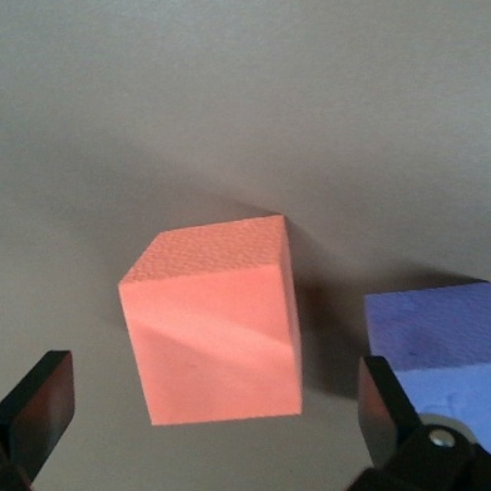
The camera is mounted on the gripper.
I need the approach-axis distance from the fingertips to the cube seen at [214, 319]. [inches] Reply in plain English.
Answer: Counting only the direction the gripper points, the cube seen at [214, 319] is ahead of the jaw tips by 0.4 inches.
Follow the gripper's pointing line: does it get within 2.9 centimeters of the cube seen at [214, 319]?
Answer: Yep.
